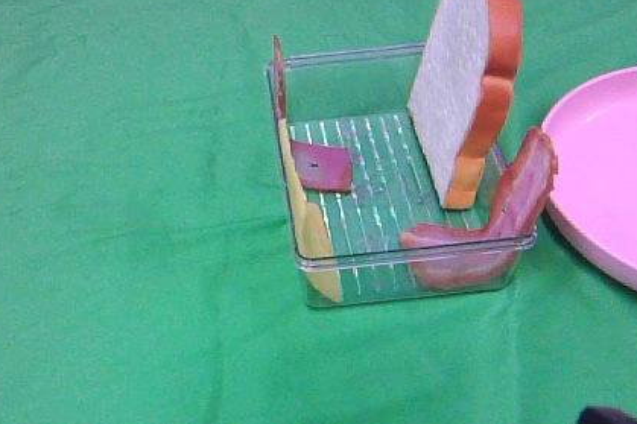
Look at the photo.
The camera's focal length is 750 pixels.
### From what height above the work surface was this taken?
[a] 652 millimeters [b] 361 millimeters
b

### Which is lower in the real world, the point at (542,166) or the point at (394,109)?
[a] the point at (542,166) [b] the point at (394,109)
b

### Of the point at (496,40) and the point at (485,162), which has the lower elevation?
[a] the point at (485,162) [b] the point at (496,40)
a

